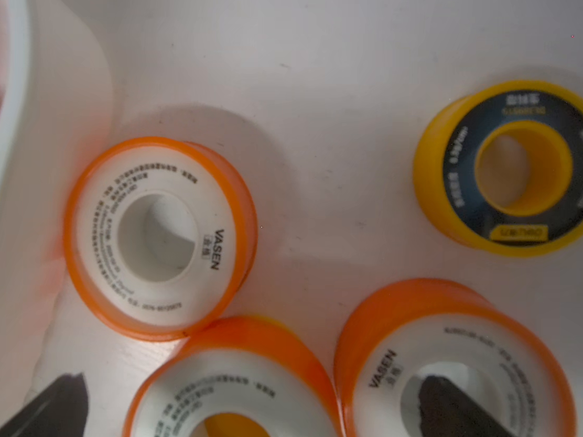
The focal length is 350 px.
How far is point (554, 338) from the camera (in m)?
0.133
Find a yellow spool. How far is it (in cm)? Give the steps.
Location: (526, 221)
Edges: (484, 90), (545, 252)
Size in the image = sqrt((545 - 484)**2 + (252 - 90)**2) = 173 px
Actual size ~ 5.4 cm
Distance = focal length * actual size / size in the image = 350 * 5.4 / 173 = 10.9 cm
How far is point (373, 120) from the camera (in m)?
0.140
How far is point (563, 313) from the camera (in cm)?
13.2
